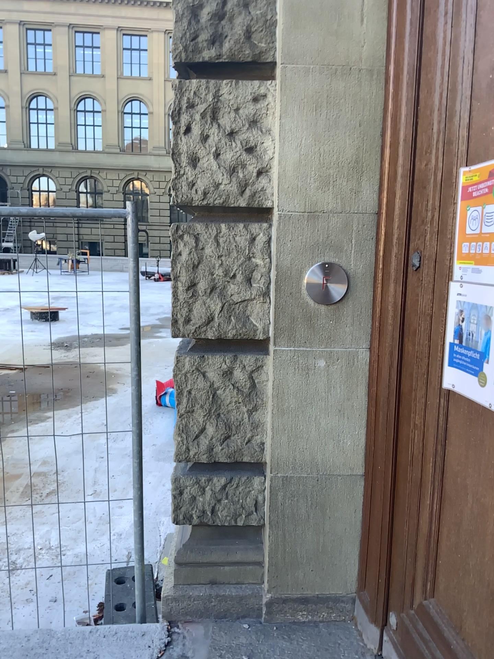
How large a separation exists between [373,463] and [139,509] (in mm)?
1044

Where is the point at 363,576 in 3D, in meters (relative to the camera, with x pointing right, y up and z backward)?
(0.45, -0.98, -2.11)

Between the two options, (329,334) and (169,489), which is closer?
(329,334)

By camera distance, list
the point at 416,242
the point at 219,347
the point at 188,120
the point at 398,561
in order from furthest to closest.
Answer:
the point at 219,347, the point at 188,120, the point at 398,561, the point at 416,242

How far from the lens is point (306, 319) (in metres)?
2.06

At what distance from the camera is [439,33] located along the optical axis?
1572mm

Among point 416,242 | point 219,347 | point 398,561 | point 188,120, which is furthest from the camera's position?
point 219,347

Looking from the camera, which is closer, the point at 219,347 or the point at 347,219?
the point at 347,219

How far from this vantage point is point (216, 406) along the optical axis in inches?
85.4

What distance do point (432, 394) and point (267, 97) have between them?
1.20 metres

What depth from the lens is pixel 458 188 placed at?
4.81 feet

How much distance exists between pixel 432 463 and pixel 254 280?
2.98ft

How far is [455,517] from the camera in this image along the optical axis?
1489 millimetres

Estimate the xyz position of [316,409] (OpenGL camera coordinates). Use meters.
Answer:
(0.27, -0.34, -2.11)

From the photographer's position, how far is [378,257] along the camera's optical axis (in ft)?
6.61

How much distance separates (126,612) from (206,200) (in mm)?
1969

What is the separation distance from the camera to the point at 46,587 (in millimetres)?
2787

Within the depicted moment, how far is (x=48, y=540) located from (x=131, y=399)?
1578 millimetres

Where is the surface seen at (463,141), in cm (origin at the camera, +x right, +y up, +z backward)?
(58, 48, -146)

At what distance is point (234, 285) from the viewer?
2.09 metres

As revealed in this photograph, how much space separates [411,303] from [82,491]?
78.4 inches

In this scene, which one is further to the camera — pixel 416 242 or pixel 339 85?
pixel 339 85

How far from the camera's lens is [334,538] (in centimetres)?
219
